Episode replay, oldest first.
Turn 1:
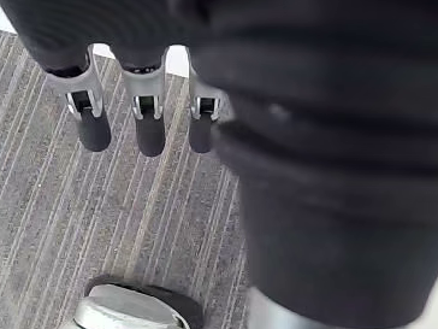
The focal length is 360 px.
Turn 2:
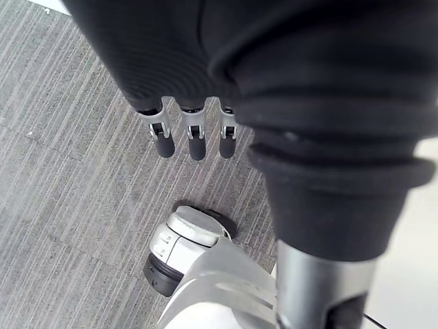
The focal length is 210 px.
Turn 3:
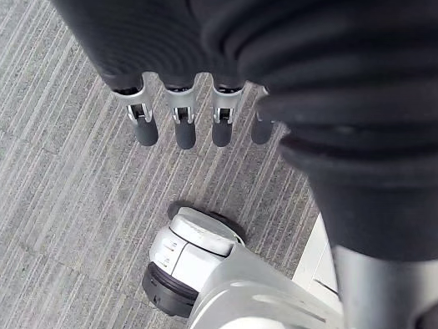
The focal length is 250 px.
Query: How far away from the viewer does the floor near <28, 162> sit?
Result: Close to 628 mm.
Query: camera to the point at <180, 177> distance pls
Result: Depth: 628 mm.
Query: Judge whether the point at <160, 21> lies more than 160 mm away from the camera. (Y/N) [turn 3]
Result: N.
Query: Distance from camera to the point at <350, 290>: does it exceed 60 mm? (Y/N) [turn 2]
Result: Y.
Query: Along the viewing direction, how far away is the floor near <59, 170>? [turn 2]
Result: Close to 637 mm.
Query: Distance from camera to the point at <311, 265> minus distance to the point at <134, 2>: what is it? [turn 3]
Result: It's 459 mm farther away.
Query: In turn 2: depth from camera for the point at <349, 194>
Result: Roughly 62 mm.
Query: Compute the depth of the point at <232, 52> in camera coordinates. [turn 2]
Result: Looks like 63 mm.
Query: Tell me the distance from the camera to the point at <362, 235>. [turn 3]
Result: 73 mm or so.
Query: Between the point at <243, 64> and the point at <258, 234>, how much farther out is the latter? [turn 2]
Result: Something like 540 mm.
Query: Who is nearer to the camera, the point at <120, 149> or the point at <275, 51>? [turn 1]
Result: The point at <275, 51> is nearer the lens.
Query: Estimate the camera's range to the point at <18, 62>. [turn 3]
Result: Around 653 mm.
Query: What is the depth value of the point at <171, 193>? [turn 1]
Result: 652 mm, roughly.
